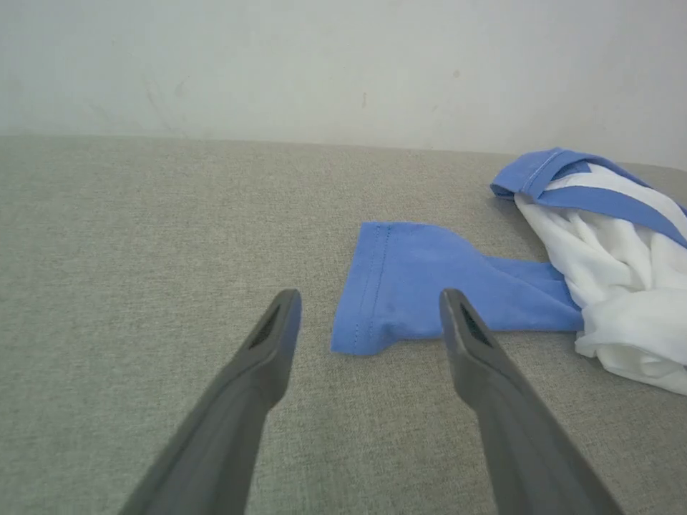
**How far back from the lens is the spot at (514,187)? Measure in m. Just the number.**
0.25

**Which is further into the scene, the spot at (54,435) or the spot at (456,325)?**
spot at (54,435)

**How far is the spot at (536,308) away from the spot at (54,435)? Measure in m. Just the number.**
0.23

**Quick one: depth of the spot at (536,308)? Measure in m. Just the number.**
0.19

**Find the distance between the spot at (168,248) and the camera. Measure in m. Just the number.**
0.22

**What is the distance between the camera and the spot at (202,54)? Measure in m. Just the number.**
0.42

